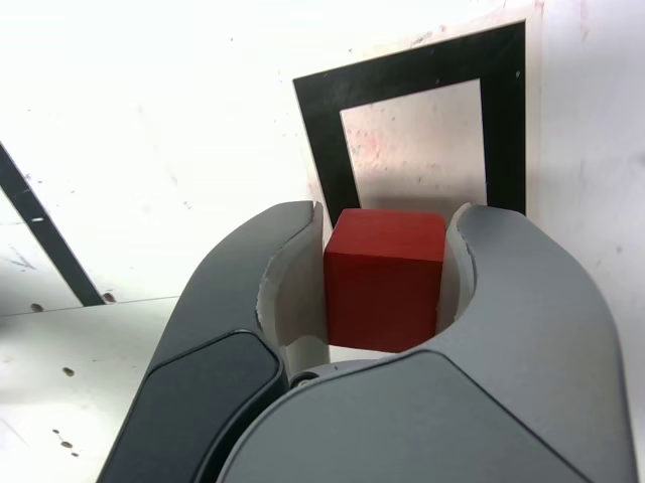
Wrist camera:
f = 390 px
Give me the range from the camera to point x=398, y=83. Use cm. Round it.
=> About 17 cm
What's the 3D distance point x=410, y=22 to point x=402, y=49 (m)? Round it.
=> About 0.01 m
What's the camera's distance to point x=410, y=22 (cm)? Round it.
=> About 16 cm
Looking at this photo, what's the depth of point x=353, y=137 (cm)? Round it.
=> About 19 cm
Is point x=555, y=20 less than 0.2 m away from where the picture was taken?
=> Yes
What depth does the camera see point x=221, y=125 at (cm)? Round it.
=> About 19 cm
